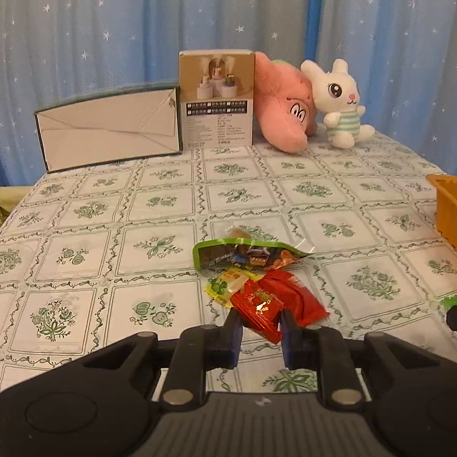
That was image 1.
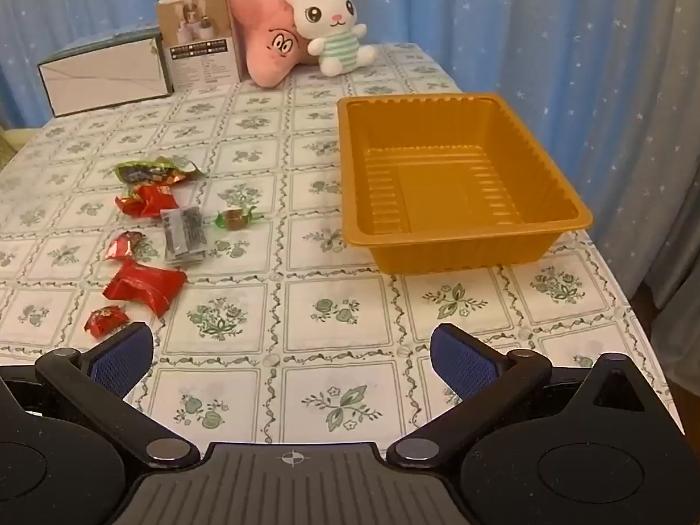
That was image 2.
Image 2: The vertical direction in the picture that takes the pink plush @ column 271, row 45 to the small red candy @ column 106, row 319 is down.
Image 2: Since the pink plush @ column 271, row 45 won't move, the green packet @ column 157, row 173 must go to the right in the image to meet it.
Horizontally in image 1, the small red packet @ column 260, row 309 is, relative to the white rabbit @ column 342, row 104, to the left.
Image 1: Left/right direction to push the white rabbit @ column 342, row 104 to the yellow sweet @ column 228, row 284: left.
